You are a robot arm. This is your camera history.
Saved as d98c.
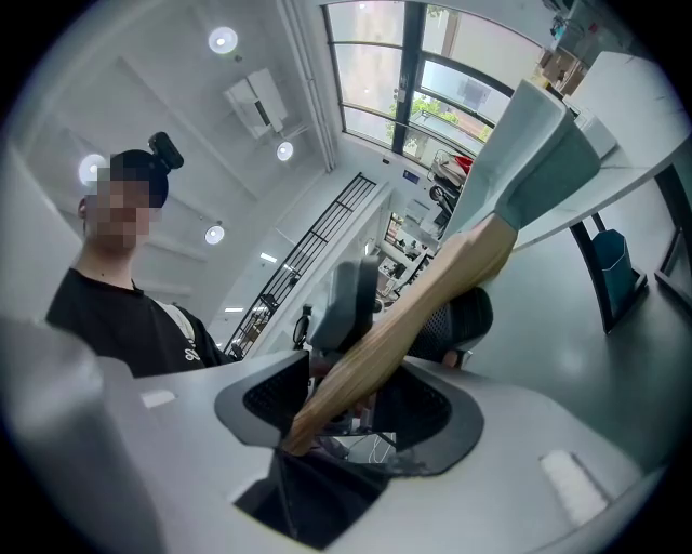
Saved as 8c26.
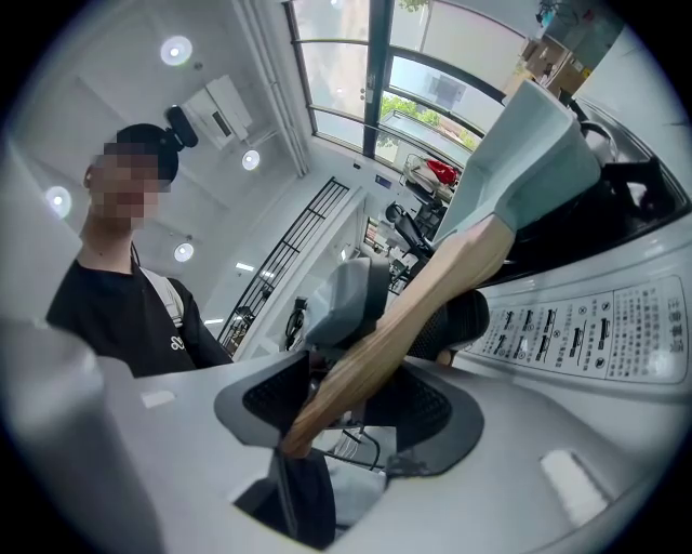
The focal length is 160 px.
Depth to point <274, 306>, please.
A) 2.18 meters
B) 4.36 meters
B)
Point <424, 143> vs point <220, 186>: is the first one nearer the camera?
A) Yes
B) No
A)
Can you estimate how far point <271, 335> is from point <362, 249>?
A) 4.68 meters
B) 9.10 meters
A)
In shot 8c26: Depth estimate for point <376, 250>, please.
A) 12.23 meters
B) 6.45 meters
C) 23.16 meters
B)
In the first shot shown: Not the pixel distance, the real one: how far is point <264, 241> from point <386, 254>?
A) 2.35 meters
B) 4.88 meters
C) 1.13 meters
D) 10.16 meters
B)
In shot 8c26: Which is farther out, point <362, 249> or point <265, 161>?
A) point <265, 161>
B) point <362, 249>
B)
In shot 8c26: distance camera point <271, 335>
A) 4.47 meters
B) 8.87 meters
A)
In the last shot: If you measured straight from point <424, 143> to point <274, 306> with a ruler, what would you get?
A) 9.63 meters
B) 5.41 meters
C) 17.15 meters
B)
